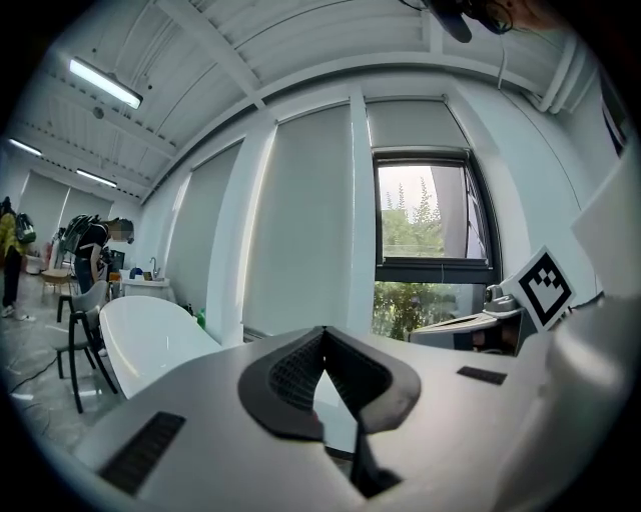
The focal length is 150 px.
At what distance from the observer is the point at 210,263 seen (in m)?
0.945

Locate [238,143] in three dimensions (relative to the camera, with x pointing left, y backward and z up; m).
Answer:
(0.985, -1.436, 1.322)

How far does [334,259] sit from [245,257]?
0.653 meters

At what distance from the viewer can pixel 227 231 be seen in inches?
36.81

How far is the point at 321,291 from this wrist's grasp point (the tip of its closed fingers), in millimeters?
716

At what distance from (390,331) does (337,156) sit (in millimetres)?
1193

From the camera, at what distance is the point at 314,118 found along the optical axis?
109.3 cm

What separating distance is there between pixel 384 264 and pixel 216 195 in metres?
1.715

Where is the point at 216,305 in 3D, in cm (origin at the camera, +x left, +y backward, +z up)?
(69.6, -86.2, -34.6)

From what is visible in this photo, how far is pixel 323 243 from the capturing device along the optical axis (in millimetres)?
857

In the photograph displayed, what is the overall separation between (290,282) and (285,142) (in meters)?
1.196

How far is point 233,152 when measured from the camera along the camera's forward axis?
1.439 meters

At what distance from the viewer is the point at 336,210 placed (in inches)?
33.94

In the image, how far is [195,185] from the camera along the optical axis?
5.443 ft

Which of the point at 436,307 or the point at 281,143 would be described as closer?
the point at 436,307

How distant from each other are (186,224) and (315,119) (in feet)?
6.249

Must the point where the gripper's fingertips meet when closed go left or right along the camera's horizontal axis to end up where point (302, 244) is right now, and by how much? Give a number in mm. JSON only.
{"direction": "left", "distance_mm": 119}

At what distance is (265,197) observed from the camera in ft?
3.573

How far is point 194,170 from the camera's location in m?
1.813

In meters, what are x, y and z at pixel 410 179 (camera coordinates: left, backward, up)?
(-0.609, -0.892, 0.513)

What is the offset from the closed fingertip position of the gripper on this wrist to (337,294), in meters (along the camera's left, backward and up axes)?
(-0.074, -0.664, -0.161)

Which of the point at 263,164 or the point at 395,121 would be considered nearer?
the point at 395,121

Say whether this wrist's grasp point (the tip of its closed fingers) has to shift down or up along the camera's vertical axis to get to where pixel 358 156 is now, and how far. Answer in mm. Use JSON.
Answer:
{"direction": "up", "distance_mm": 545}

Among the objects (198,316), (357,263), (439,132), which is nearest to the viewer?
(357,263)

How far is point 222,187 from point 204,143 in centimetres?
100.8

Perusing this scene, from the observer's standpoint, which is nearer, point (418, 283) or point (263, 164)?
point (418, 283)

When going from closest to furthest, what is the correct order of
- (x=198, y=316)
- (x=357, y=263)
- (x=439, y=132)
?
(x=357, y=263) → (x=439, y=132) → (x=198, y=316)
